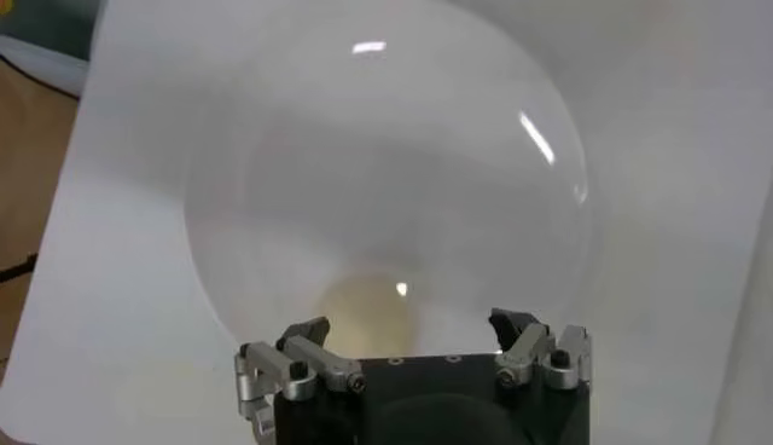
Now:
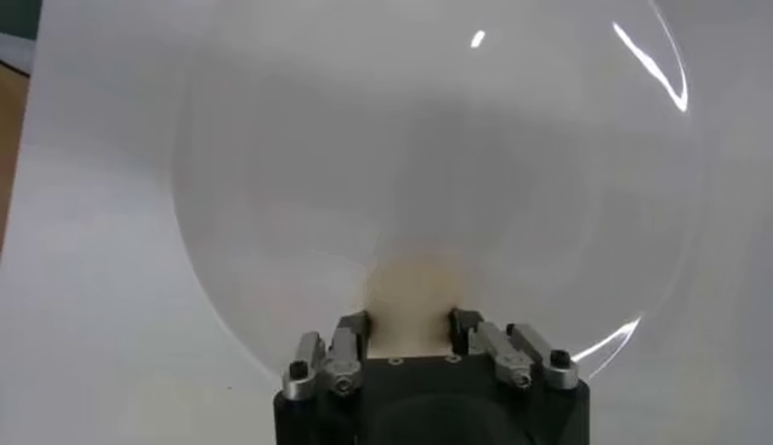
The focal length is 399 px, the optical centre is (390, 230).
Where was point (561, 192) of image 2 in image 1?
[483, 232]
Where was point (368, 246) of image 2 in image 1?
[331, 263]
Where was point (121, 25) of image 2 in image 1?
[152, 81]
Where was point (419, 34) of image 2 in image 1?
[381, 105]
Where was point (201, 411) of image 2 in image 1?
[187, 385]
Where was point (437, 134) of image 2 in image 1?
[390, 181]
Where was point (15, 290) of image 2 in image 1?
[48, 279]
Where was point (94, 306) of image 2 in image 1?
[110, 296]
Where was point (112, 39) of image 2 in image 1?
[145, 90]
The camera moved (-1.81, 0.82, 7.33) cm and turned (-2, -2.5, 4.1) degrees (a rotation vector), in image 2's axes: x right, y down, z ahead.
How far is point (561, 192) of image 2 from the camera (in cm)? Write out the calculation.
In image 1: (483, 232)
Lens distortion: small
Corrected for the turn = (483, 232) rotated by (2, 2.5, -4.1) degrees = (501, 211)
Shift in x = 501 − 561 = -60 px
Pixels from centre = 501 − 390 = 111 px
Depth = (focal length × move right − pixels from centre × move ahead) / shift = (399 × (-1.81) − 111 × 7.33) / (-60) = (-722.19 − 813.63) / (-60) = -1535.82 / (-60) = 25.6 cm
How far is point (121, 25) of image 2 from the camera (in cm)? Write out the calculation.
In image 1: (152, 81)
Lens distortion: small
Corrected for the turn = (152, 81) rotated by (2, 2.5, -4.1) degrees = (162, 86)
Shift in y = 86 − 25 = 61 px
Pixels from centre = 86 − 230 = -144 px
Depth = (focal length × move down − pixels from centre × move ahead) / shift = (399 × 0.82 − (-144) × 7.33) / 61 = (327.18 − (-1055.52)) / 61 = 1382.7 / 61 = 22.7 cm
